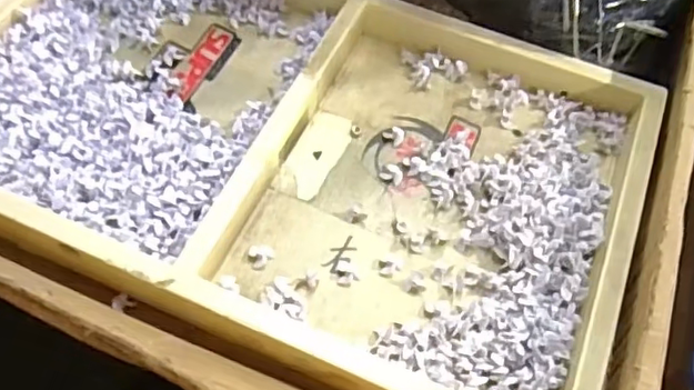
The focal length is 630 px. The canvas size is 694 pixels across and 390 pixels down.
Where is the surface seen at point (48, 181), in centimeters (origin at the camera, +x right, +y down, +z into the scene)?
(-13.1, -0.5, 27.5)

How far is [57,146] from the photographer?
0.286m

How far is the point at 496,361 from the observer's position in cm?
24.9

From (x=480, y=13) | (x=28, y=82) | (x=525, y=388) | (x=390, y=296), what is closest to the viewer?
(x=525, y=388)

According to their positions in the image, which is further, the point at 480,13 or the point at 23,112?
the point at 480,13

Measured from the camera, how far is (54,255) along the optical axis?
25.9 centimetres

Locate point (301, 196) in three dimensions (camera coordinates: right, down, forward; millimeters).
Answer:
(-21, 1, 293)

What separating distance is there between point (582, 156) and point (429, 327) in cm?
12.0

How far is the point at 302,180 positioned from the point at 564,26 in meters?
0.150

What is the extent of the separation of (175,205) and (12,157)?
76 mm

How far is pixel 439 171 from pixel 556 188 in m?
0.054

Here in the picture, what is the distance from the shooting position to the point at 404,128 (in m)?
0.318

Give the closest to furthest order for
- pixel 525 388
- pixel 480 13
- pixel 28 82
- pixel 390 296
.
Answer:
pixel 525 388 → pixel 390 296 → pixel 28 82 → pixel 480 13

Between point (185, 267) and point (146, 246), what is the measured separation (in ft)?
0.097

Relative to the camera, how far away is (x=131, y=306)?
265mm

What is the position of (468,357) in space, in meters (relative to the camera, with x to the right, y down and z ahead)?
(0.048, 0.065, 0.251)

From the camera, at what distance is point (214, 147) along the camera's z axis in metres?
0.297

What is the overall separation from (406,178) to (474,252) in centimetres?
4.8

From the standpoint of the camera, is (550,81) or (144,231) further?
(550,81)

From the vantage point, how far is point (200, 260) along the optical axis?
0.828ft

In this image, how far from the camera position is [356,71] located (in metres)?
0.337

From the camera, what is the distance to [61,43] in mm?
317

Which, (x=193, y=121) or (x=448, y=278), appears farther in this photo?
(x=193, y=121)
